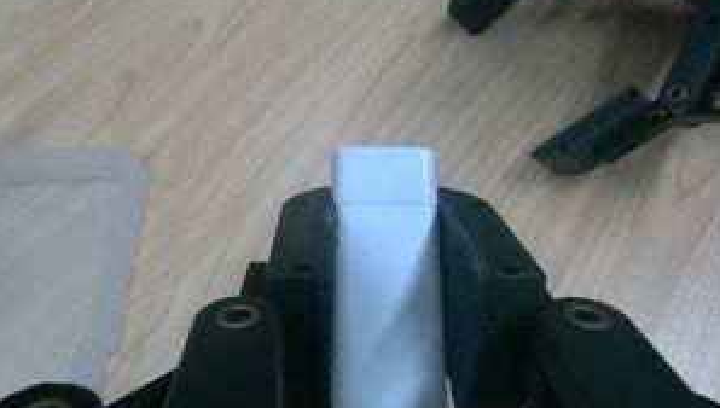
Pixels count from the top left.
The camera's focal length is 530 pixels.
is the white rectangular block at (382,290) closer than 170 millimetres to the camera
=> Yes.
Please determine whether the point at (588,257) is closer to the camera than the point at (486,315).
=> No.
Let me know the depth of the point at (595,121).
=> 178 millimetres.
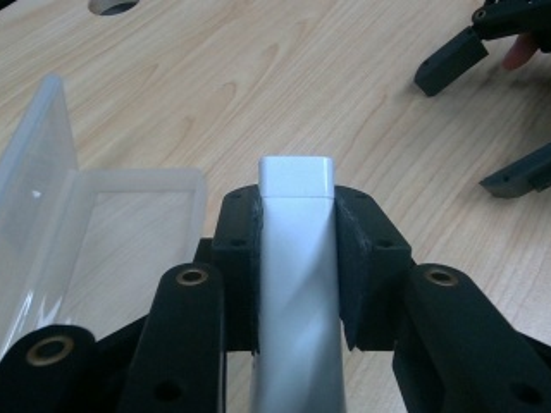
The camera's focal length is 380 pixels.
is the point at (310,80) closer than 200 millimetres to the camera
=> No.
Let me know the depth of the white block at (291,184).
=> 86 millimetres.
